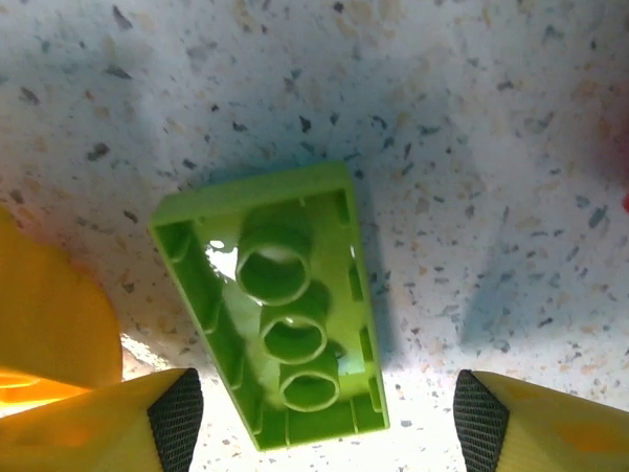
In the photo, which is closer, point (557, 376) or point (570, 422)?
point (570, 422)

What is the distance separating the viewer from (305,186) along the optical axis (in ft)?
0.211

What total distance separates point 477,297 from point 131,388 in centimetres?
7.5

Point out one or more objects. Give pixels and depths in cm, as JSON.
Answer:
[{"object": "upside-down light green oblong lego", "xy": [275, 299], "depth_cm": 7.4}]

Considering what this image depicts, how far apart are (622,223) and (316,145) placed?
0.067 m

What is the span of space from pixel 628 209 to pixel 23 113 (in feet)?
0.339

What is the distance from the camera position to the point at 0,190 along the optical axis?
0.236ft

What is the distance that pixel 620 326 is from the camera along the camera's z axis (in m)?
0.100

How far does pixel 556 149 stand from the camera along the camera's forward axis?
0.244ft

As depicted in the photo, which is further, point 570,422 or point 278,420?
point 278,420

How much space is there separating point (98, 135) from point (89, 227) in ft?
0.061

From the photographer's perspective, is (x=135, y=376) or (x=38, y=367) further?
(x=135, y=376)

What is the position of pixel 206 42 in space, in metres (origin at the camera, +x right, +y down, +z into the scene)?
(-0.016, -0.029, 0.062)

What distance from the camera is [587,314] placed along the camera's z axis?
9.7 cm

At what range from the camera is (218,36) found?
0.062 metres

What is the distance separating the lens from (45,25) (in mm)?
60

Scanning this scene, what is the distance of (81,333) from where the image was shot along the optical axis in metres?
0.076

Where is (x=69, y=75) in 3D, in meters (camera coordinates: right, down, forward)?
(-0.038, -0.025, 0.063)
